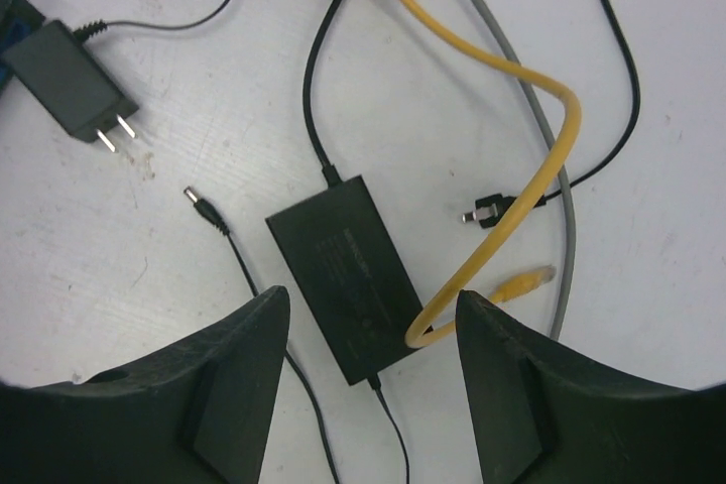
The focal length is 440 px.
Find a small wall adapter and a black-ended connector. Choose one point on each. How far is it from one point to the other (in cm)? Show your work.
Small wall adapter: at (66, 86), depth: about 21.6 cm
Black-ended connector: at (485, 208), depth: about 27.3 cm
Offset in the image plane: about 23.0 cm
Depth offset = 27.3 - 21.6 = 5.7 cm
Straight-line distance = sqrt(offset in the image plane^2 + depth offset^2) = sqrt(23.0^2 + 5.7^2) = 23.7 cm
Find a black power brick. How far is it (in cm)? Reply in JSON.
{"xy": [349, 287], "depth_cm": 24.0}
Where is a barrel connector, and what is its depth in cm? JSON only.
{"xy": [198, 200], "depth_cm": 25.2}
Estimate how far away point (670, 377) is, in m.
0.333
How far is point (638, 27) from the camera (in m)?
0.309
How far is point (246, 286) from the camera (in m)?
0.265
